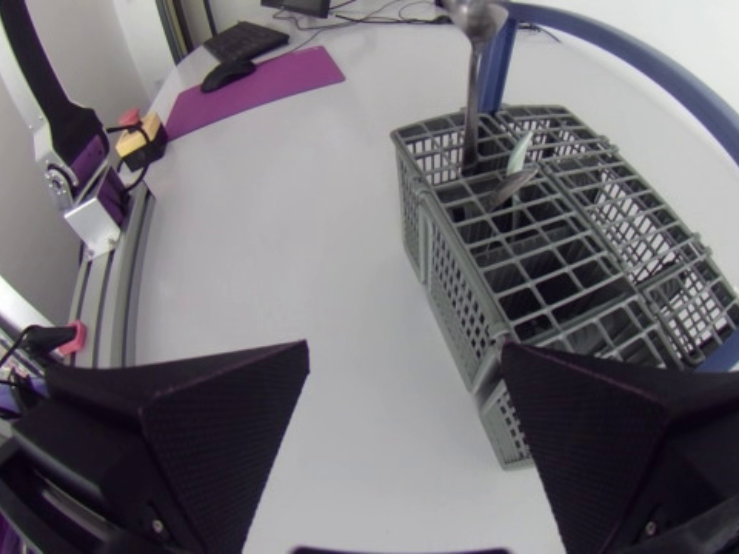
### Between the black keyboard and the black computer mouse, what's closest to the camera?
the black computer mouse

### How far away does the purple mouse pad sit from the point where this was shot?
585 mm

